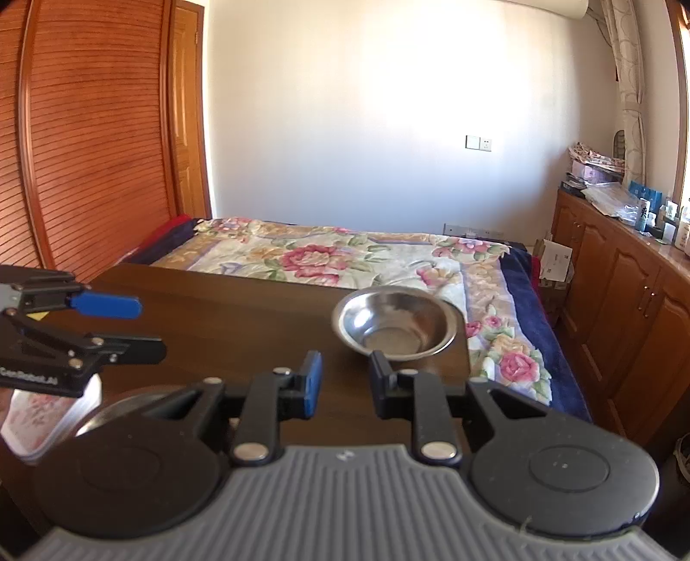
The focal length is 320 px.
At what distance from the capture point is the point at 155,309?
0.40 metres

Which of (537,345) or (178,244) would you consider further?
(178,244)

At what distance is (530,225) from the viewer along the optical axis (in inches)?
72.72

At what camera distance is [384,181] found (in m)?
1.97

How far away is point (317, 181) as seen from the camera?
2.06 meters

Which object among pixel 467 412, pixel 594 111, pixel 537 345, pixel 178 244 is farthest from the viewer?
pixel 594 111

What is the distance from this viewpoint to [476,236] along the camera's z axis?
77.96 inches

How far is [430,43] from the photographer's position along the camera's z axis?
148.0cm

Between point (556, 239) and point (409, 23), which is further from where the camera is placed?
point (556, 239)

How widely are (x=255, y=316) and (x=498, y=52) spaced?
2038 millimetres

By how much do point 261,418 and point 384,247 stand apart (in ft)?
4.00

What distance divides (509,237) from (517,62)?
1170mm

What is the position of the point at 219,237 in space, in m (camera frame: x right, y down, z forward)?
(-0.556, -0.194, 1.294)

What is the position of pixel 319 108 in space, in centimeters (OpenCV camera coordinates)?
(-18.2, -112.2, 182.4)

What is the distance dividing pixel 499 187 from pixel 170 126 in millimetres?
1869

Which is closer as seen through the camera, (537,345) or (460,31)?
(537,345)

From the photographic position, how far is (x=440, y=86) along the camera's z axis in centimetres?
160.3

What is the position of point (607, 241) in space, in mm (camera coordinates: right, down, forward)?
(1200, -193, 1096)

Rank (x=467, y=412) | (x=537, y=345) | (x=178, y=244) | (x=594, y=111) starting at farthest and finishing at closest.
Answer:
(x=594, y=111) → (x=178, y=244) → (x=537, y=345) → (x=467, y=412)

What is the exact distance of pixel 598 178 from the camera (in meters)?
1.32

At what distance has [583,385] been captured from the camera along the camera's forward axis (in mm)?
1155

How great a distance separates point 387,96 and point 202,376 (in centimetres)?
191.9

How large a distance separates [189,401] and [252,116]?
2.29 metres
